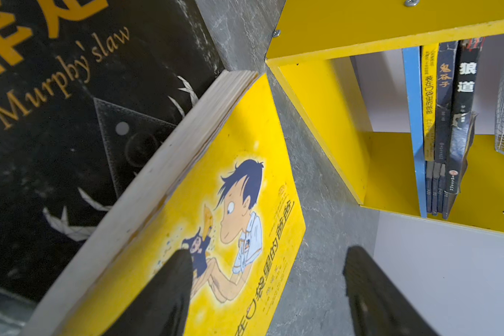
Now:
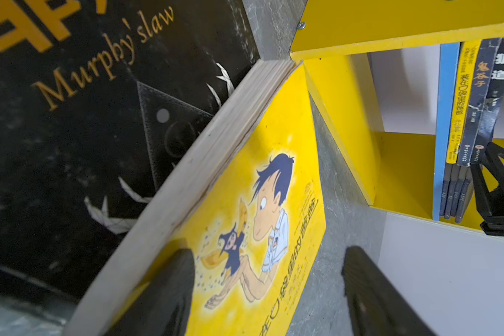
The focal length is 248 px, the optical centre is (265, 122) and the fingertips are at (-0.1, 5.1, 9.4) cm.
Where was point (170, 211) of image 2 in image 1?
[128, 219]
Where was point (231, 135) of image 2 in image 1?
[190, 144]
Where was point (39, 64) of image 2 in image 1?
out of view
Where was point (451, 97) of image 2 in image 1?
[419, 98]
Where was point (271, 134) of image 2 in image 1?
[234, 142]
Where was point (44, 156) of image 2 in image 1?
[0, 172]
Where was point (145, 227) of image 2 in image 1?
[103, 234]
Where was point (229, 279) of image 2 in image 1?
[195, 281]
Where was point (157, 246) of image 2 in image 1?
[113, 252]
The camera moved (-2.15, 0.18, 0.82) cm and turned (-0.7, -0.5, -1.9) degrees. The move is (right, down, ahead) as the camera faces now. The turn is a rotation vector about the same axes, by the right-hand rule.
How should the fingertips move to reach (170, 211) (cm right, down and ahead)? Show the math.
Same point in image 1: (128, 219)
Lens distortion: small
With the camera's turn undone = (128, 219) rotated by (0.7, 0.5, 1.9) degrees = (128, 211)
Disparity in x = 128 - 170 = -42 px
Pixels from centre = 128 - 265 = -137 px
Depth = (focal length · move right - pixels from centre · move ahead) / disparity = (248 · (-2.15) - (-137) · 0.82) / (-42) = (-533.2 - (-112.34)) / (-42) = -420.86 / (-42) = 10.0 cm
Right of the camera ≈ -3.8 cm
Down from the camera ≈ 3.4 cm
From the fingertips = (right, down, depth) - fingertips = (-3.8, 3.4, 10.0) - (-0.1, 5.1, 9.4) = (-3.7, -1.7, 0.6) cm
Between the fingers? maybe
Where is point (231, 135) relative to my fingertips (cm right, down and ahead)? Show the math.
Same point in image 1: (190, 144)
Lens distortion: small
With the camera's turn undone = (190, 144) rotated by (0.7, 0.5, 1.9) degrees = (192, 138)
Disparity in x = 192 - 231 = -39 px
Pixels from centre = 192 - 265 = -73 px
Depth = (focal length · move right - pixels from centre · move ahead) / disparity = (248 · (-2.15) - (-73) · 0.82) / (-39) = (-533.2 - (-59.86)) / (-39) = -473.34 / (-39) = 12.1 cm
Right of the camera = (x - centre x) · depth / focal length = (231 - 265) · 12.1 / 248 = -1.7 cm
Down from the camera = (y - centre y) · depth / focal length = (135 - 122) · 12.1 / 248 = 0.6 cm
From the fingertips = (right, down, depth) - fingertips = (-1.7, 0.6, 12.1) - (-0.1, 5.1, 9.4) = (-1.6, -4.5, 2.7) cm
Between the fingers? no
